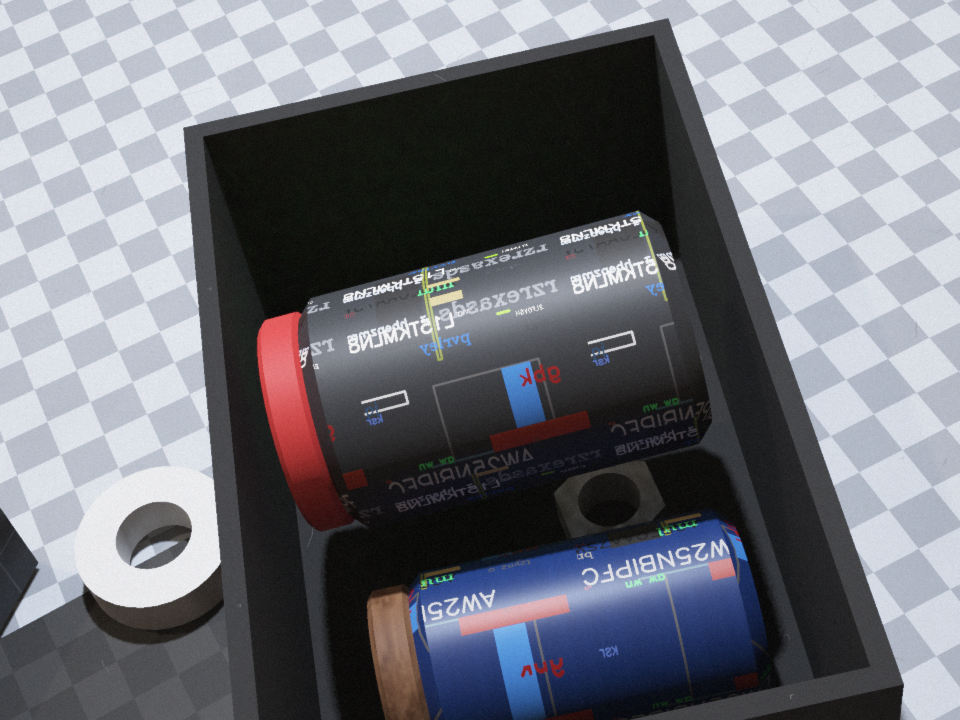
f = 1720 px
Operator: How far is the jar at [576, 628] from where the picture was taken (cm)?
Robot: Approximately 58.5 centimetres.
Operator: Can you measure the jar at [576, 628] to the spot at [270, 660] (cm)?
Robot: Approximately 10.4 centimetres.
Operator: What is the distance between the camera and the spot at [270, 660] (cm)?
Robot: Approximately 57.4 centimetres.
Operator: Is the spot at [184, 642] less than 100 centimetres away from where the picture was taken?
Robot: Yes.
